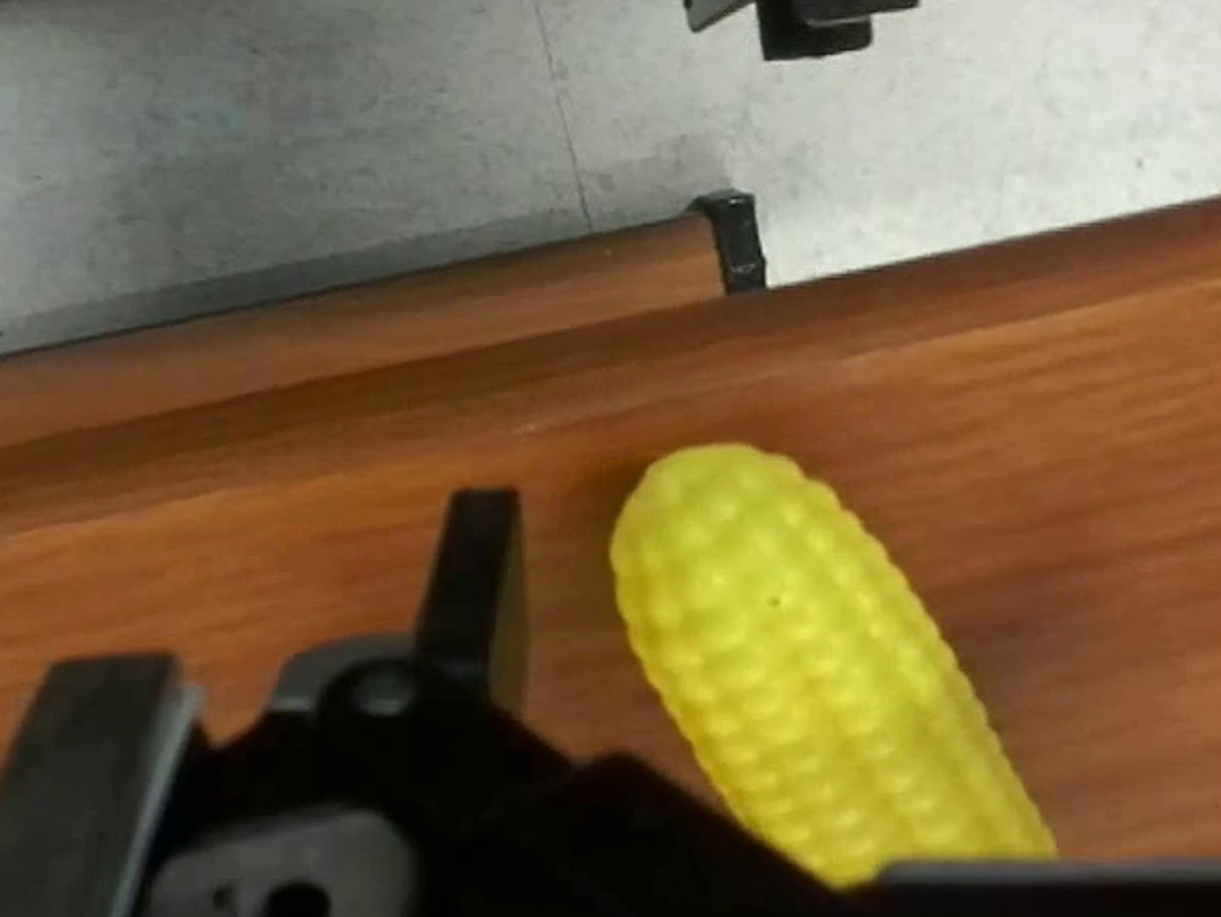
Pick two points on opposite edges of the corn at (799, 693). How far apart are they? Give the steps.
Actual size ≈ 3.5 cm
Opposite edges: (695, 758), (930, 613)
Size in the image = √((930 − 695)² + (758 − 613)²) = 276 px
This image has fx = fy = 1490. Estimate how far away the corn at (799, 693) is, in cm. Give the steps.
Depth = focal length × actual size ÷ size in the image = 1490 × 3.5 ÷ 276 = 18.9 cm
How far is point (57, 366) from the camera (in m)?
0.925
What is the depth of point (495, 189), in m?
1.052
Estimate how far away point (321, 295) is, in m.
0.966
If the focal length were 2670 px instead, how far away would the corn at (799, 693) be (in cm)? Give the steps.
Depth = focal length × actual size ÷ size in the image = 2670 × 3.5 ÷ 276 = 33.9 cm
